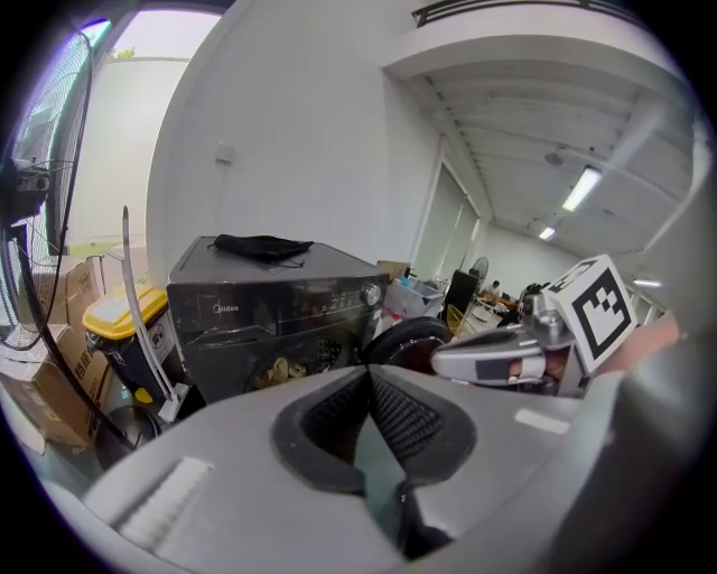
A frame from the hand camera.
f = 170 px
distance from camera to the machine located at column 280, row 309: 0.33 metres
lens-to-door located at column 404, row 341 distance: 0.61 metres
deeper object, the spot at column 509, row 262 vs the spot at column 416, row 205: The spot at column 509, row 262
